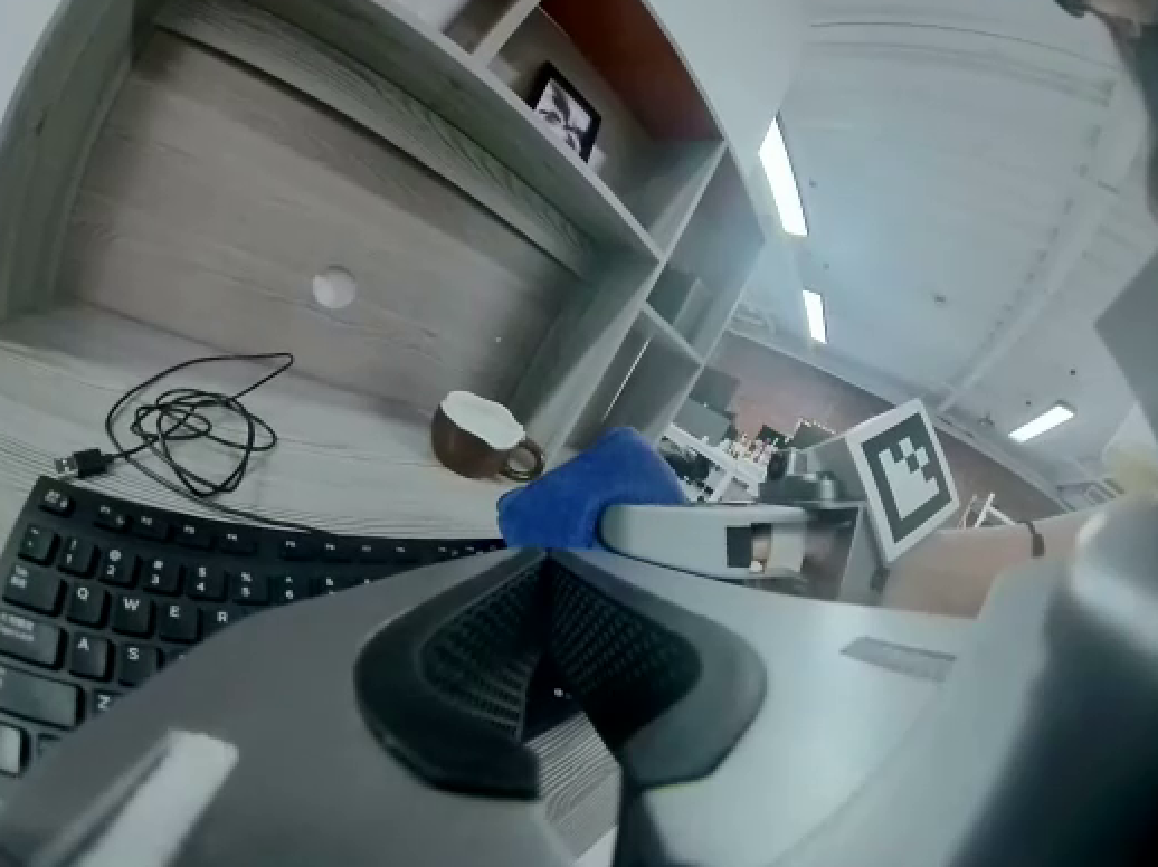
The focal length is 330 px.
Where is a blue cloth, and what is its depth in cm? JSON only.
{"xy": [555, 512], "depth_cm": 17.8}
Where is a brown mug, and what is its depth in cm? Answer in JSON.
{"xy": [477, 432], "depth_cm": 33.9}
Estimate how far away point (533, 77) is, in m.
0.337
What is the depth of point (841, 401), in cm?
369.5
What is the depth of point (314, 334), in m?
0.345
